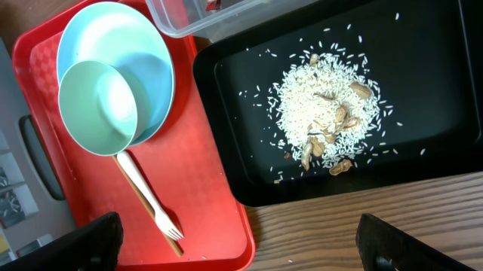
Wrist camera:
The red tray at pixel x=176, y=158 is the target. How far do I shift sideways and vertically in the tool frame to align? Left by 3.5 in, down by 3.9 in.
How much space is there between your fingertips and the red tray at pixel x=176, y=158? 10.3 in.
